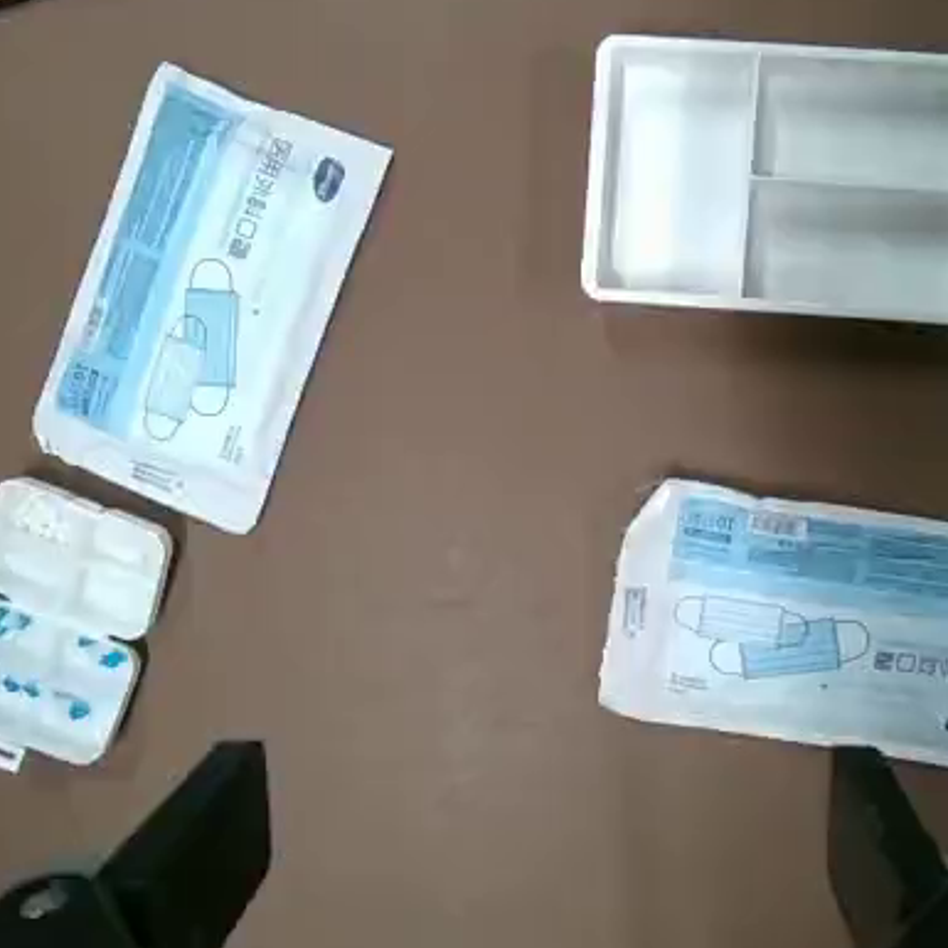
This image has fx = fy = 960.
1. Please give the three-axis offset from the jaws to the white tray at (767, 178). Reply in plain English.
That's 9.3 cm to the right, 15.4 cm up and 40.7 cm forward.
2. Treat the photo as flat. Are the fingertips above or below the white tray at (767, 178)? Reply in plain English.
The fingertips appear below the white tray at (767, 178) in the photo.
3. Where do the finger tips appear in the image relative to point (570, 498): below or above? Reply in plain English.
In the image, the finger tips are below point (570, 498).
